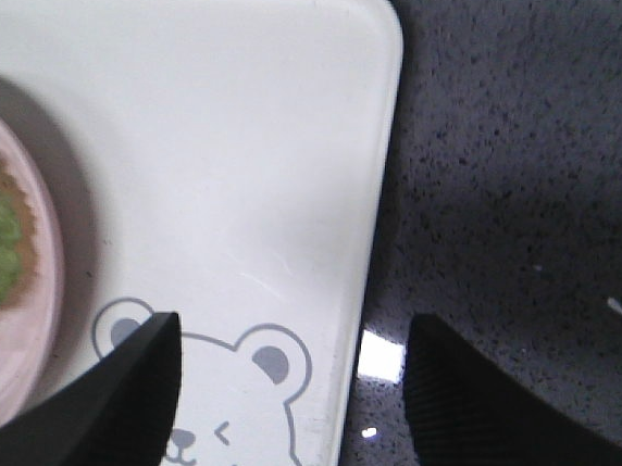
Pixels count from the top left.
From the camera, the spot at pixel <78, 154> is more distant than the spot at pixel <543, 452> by 184 millimeters.
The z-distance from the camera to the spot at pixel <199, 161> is 242 millimeters.
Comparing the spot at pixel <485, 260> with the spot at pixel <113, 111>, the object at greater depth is the spot at pixel <113, 111>.
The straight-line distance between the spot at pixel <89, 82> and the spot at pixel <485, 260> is 196 millimeters.
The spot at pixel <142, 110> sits 247 millimeters from the camera.
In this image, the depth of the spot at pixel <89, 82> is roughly 253 millimeters.
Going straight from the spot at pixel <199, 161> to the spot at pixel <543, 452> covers 198 millimeters.
